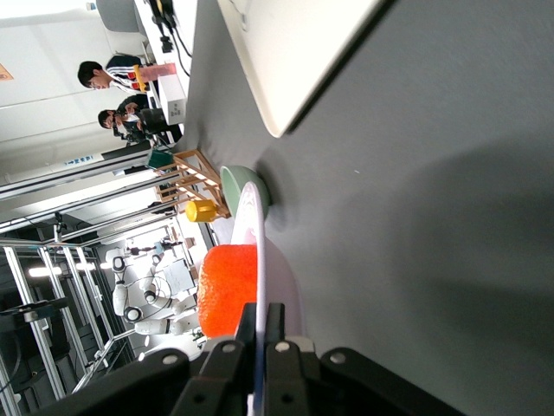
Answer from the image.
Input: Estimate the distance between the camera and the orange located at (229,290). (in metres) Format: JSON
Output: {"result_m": 0.201}
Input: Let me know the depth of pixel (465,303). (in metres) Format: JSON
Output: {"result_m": 0.253}
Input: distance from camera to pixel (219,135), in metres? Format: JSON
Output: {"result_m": 0.800}
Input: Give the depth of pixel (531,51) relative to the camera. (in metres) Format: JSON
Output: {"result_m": 0.162}
